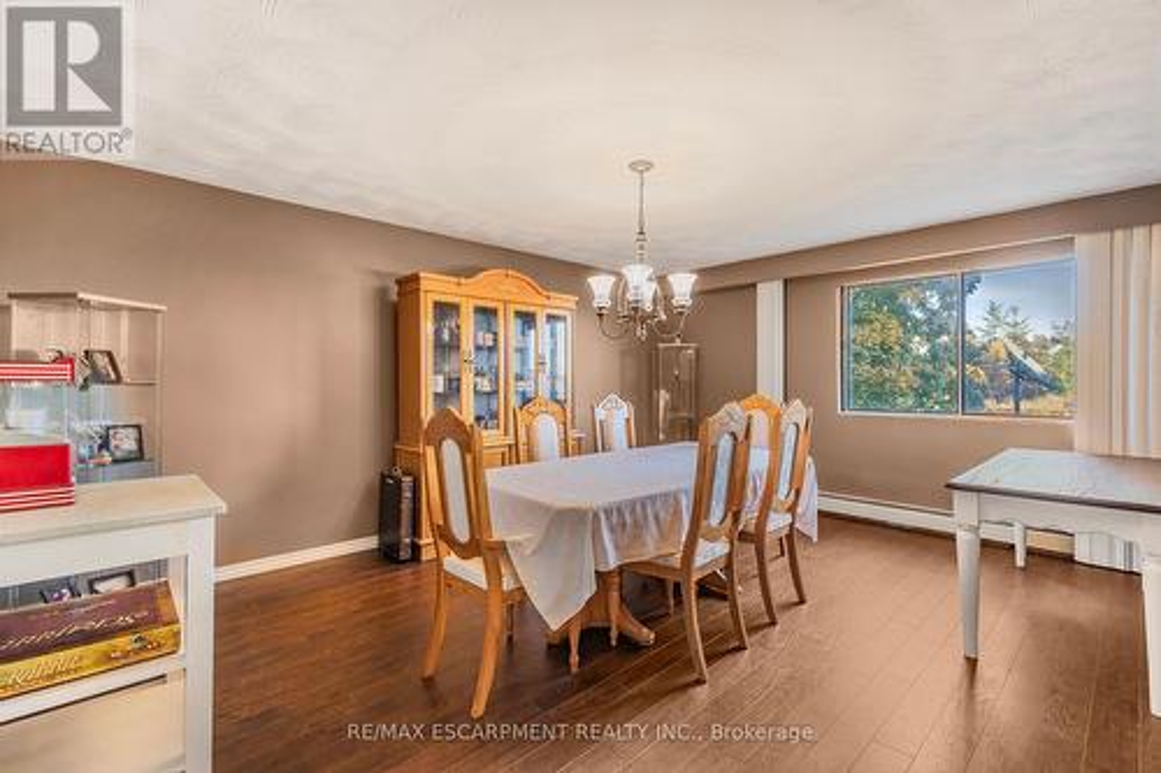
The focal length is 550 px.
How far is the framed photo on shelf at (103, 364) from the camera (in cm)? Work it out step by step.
Endpoints: (84, 366), (120, 366)
Real size ≈ 17.0 cm
Size in the image = 120 - 84 = 36 px
Distance = focal length × real size / size in the image = 550 × 17.0 / 36 = 259.7 cm
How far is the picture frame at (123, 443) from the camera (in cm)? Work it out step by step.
Endpoints: (102, 443), (144, 443)
Real size ≈ 21.0 cm
Size in the image = 144 - 102 = 42 px
Distance = focal length × real size / size in the image = 550 × 21.0 / 42 = 275.0 cm
